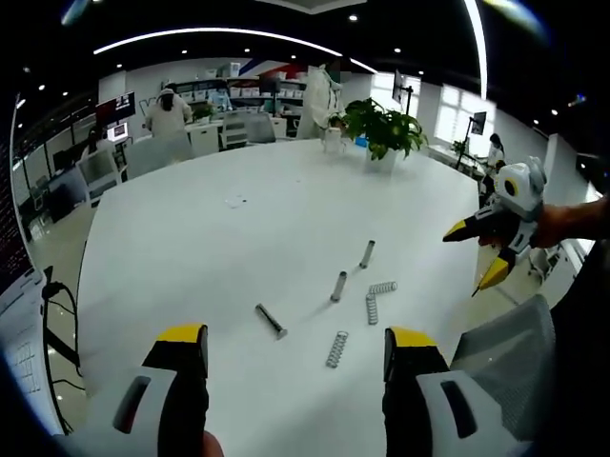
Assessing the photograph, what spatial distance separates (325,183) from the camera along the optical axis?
672mm

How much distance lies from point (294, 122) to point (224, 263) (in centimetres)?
573.3

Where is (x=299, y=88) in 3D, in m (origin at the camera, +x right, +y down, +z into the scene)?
(-0.008, -4.292, 4.621)

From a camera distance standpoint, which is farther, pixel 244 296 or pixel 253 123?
pixel 253 123

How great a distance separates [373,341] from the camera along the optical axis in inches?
9.67

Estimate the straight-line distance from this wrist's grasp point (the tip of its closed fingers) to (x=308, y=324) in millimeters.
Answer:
165

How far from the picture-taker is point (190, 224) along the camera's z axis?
435mm

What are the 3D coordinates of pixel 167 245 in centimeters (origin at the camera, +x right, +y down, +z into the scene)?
(-28.8, 1.6, 37.0)

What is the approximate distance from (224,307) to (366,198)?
51.6 cm

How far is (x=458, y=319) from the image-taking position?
10.34 inches

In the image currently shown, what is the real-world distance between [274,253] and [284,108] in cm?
573.1

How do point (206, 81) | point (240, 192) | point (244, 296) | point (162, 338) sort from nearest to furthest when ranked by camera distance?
point (162, 338), point (244, 296), point (240, 192), point (206, 81)

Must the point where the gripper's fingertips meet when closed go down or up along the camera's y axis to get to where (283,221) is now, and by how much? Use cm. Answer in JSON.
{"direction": "up", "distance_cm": 9.7}

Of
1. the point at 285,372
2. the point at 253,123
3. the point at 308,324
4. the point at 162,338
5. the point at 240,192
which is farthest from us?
the point at 253,123

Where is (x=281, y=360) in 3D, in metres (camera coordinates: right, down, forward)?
(-0.023, 0.155, 0.221)

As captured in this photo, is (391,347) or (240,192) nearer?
(391,347)

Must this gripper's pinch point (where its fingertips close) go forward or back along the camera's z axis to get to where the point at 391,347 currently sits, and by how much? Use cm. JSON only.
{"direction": "back", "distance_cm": 3.1}

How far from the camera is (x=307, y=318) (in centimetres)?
27.5

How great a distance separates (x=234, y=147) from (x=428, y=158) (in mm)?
2488

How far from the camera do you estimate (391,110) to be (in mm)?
675

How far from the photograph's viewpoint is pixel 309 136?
5.093 feet

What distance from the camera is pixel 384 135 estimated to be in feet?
2.329

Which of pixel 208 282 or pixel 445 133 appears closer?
pixel 208 282

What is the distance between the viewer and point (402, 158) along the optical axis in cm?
123.0

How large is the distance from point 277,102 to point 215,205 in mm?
4262

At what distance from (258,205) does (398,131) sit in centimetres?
64.4

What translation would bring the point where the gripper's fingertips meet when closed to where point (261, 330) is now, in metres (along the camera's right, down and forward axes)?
(-0.056, 0.070, 0.137)
